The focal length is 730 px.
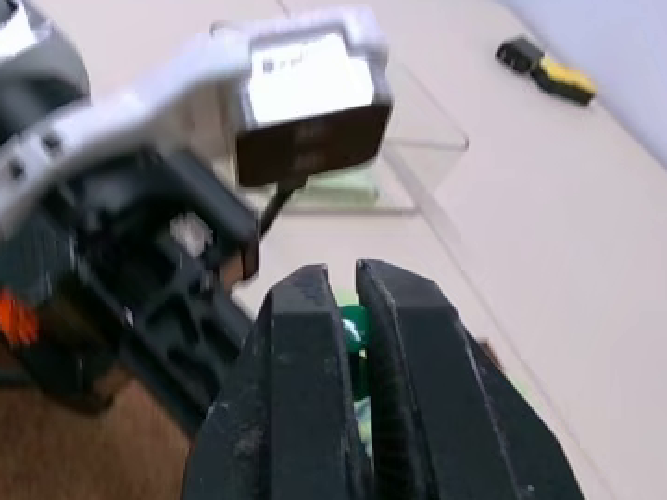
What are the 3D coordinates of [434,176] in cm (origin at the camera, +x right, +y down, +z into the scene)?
(6.2, -4.6, 46.4)

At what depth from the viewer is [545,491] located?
65 mm

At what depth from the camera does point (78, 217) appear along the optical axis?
0.16 meters

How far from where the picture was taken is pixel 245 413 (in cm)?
6.9

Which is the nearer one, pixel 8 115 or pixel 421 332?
pixel 421 332

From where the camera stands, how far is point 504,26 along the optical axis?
2.749 ft

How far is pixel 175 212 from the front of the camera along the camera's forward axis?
0.556 feet

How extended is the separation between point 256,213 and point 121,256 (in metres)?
0.03

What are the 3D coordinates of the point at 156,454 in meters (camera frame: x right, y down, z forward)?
(-0.059, 0.068, 0.242)

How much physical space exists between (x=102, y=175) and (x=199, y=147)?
27 millimetres

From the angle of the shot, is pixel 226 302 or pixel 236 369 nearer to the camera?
pixel 236 369

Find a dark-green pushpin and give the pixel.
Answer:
(352,328)

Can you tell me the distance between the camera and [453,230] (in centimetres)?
46.6

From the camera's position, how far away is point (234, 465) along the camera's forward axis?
64 mm

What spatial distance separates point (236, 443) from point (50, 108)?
0.455 ft

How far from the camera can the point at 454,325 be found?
78 mm

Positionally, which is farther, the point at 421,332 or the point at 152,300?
the point at 152,300

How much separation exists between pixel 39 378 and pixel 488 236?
13.71 inches
